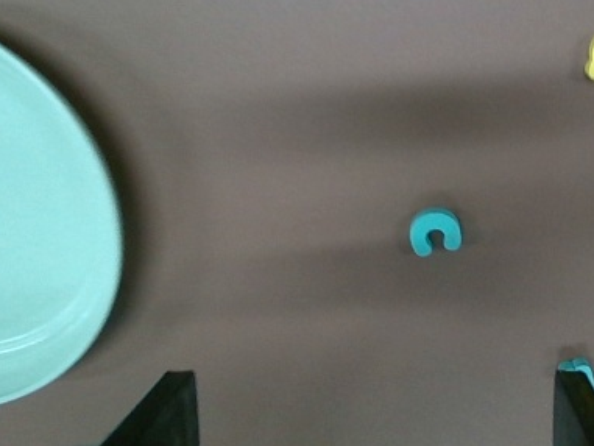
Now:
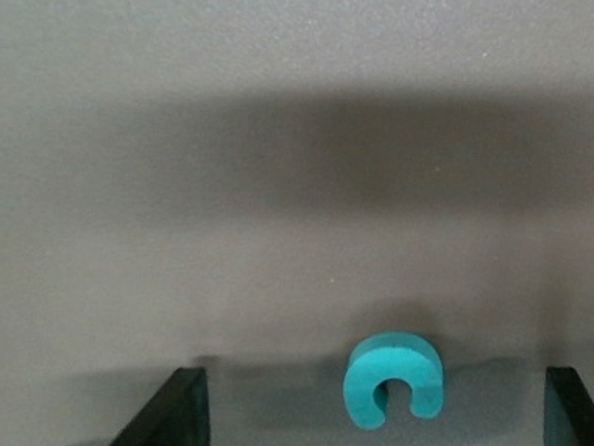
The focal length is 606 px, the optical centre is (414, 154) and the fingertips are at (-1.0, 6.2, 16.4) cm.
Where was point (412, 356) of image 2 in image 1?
[444, 217]
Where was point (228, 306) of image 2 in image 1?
[350, 195]
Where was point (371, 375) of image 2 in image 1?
[424, 228]
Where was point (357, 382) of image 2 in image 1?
[417, 232]
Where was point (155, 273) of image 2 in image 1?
[313, 178]
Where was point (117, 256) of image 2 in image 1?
[294, 170]
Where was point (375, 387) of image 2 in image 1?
[426, 234]
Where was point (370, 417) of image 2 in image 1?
[423, 249]
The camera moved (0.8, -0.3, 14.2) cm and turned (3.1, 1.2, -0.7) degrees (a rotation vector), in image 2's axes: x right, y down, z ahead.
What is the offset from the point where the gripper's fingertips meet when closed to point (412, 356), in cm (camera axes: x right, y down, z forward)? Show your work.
Same point in image 1: (444, 217)
Lens distortion: small
Corrected for the turn = (444, 217) rotated by (-3.1, -1.2, 0.7) degrees = (430, 251)
Parallax in y = 251 - 356 = -105 px
Pixels from centre = 251 - 154 = 97 px
Depth = (focal length × move down - pixels from centre × move ahead) / parallax = (606 × (-0.3) - 97 × 14.2) / (-105) = (-181.8 - 1377.4) / (-105) = -1559.2 / (-105) = 14.8 cm
Right of the camera = (x - centre x) × depth / focal length = (412 - 414) × 14.8 / 606 = 0.0 cm
Down from the camera = (y - centre y) × depth / focal length = (356 - 154) × 14.8 / 606 = 4.9 cm
From the fingertips = (right, down, depth) - fingertips = (0.0, 4.9, 14.8) - (-1.0, 6.2, 16.4) = (1.0, -1.3, -1.6) cm
Between the fingers? maybe
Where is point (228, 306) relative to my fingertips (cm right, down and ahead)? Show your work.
Same point in image 1: (350, 195)
Lens distortion: small
Corrected for the turn = (350, 195) rotated by (-3.1, -1.2, 0.7) degrees = (336, 227)
Parallax in x = 336 - 228 = 108 px
Pixels from centre = 336 - 414 = -78 px
Depth = (focal length × move right - pixels from centre × move ahead) / parallax = (606 × 0.8 - (-78) × 14.2) / 108 = (484.8 - (-1107.6)) / 108 = 1592.4 / 108 = 14.7 cm
Right of the camera = (x - centre x) × depth / focal length = (228 - 414) × 14.7 / 606 = -4.5 cm
Down from the camera = (y - centre y) × depth / focal length = (306 - 154) × 14.7 / 606 = 3.7 cm
From the fingertips = (right, down, depth) - fingertips = (-4.5, 3.7, 14.7) - (-1.0, 6.2, 16.4) = (-3.5, -2.5, -1.7) cm
Between the fingers? no
